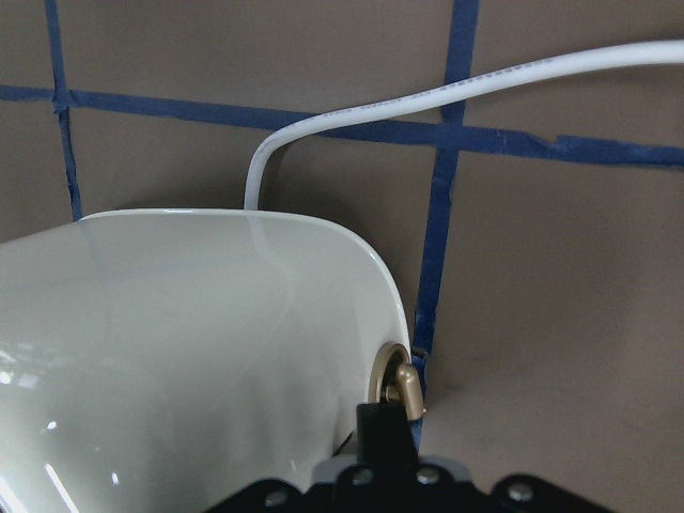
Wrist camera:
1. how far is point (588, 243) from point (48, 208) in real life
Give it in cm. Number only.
33.8
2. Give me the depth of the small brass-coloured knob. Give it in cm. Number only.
19.9
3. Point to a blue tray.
not in view
